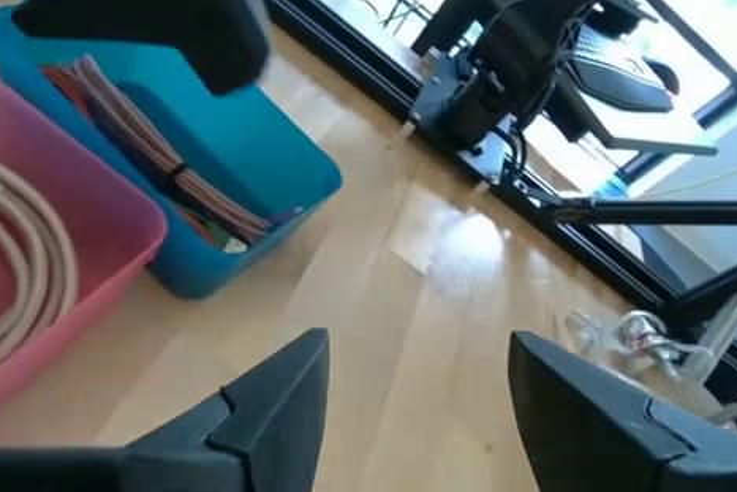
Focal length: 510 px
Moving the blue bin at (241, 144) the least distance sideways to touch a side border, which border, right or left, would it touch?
left

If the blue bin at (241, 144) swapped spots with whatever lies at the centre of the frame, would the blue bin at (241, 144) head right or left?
right

